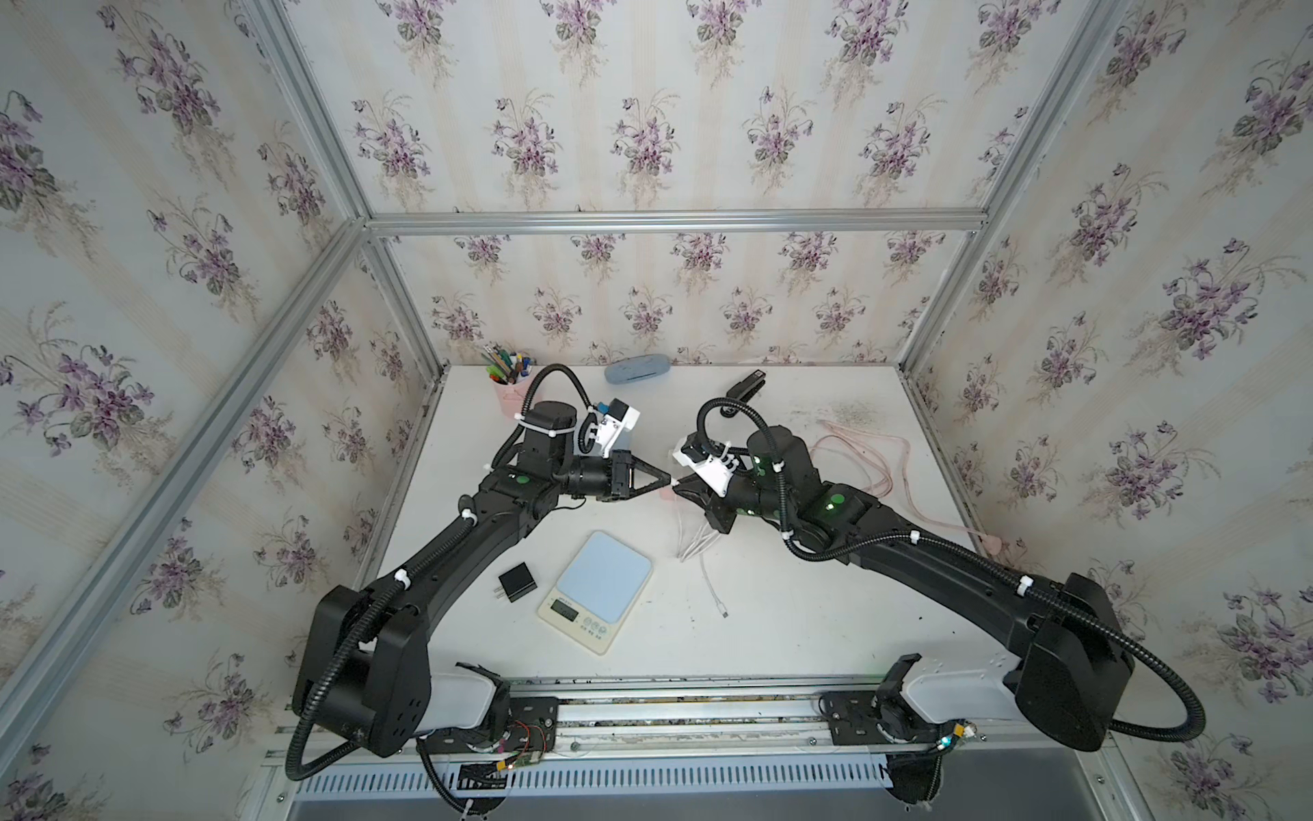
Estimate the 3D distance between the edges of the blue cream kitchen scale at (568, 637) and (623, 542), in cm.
17.8
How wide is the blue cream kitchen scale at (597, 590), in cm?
13.6
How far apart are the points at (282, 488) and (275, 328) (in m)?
0.243
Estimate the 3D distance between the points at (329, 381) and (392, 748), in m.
0.676
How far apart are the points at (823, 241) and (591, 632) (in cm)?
87.0
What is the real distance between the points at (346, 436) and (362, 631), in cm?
64.3
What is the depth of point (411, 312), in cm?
109.2
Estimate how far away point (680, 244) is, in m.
1.035
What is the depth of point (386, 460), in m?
1.061
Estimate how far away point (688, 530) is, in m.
0.931
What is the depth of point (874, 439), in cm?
109.0
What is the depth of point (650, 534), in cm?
93.0
